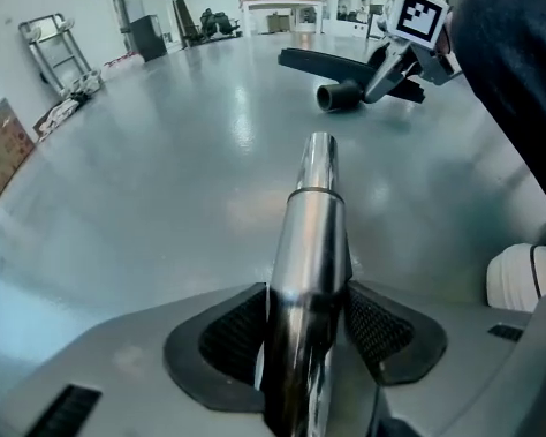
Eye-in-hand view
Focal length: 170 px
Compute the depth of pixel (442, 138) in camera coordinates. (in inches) 7.5 in from the camera.
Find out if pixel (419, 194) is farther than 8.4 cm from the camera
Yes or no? yes
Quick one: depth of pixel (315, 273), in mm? Roughly 90 mm from the viewpoint.
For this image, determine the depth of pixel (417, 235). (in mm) Maybe 134 mm.
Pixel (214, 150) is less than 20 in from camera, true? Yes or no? yes
